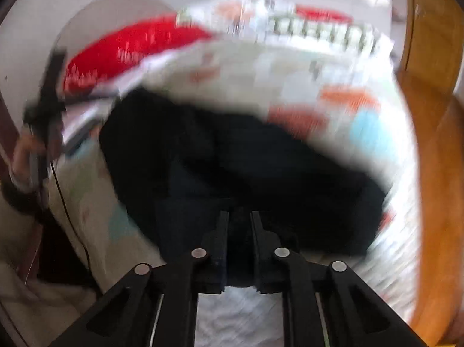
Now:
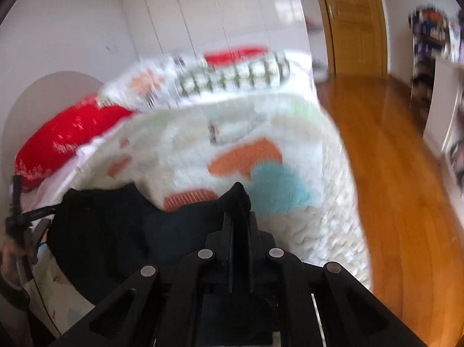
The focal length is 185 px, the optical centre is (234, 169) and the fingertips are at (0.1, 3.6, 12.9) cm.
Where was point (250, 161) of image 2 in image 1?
[356, 101]
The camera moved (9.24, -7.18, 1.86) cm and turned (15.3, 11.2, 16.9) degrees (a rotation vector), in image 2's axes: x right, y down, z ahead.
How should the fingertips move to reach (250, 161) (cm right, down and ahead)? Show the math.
Same point in image 1: (356, 101)
Lens distortion: too large to triangulate
Depth ≈ 28.2 cm
Right of the camera = (x − centre x) × depth ÷ focal length = (250 − 234) × 28.2 ÷ 185 = 2.4 cm
Down from the camera = (y − centre y) × depth ÷ focal length = (161 − 169) × 28.2 ÷ 185 = -1.2 cm
From the fingertips = (right, down, depth) − fingertips = (2.4, -1.2, 28.2) − (0.1, 3.6, 12.9) = (2.3, -4.8, 15.3) cm
Between the fingers? no
